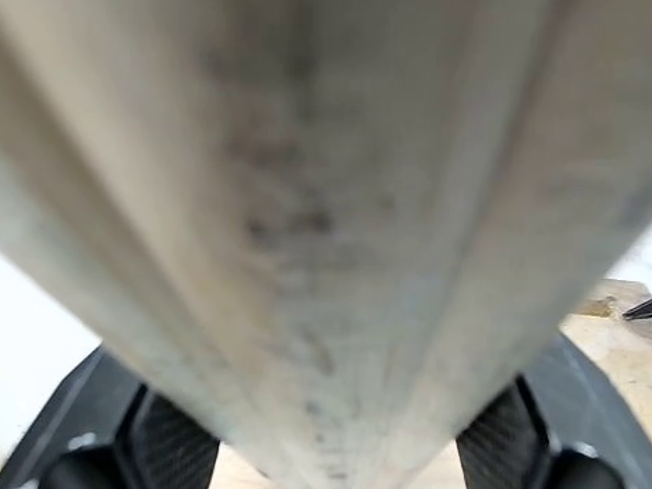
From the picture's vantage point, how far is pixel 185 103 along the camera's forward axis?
3.1 centimetres

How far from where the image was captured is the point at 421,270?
4.0 cm

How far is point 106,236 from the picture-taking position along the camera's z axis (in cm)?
4.0

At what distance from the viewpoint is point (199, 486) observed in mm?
74

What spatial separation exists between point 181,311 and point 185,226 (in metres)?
0.013

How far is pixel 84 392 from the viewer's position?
2.47 inches

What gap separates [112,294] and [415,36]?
0.126ft

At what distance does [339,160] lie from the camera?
33 millimetres

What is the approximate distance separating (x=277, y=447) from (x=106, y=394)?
0.092ft

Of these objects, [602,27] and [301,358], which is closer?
[602,27]

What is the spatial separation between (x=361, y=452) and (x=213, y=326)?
0.040 metres

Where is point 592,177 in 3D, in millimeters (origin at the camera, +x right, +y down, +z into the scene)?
(22, -6, 34)

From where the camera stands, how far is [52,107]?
0.109 ft

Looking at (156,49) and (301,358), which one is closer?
(156,49)

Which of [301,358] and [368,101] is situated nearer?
[368,101]

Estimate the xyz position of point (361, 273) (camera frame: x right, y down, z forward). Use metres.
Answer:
(0.003, 0.003, 0.040)

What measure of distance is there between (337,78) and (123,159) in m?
0.019

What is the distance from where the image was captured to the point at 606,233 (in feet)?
0.124

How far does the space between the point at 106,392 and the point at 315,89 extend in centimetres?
5.5

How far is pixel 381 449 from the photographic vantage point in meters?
0.072

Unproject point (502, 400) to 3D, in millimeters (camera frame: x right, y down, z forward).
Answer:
(26, 23, 61)
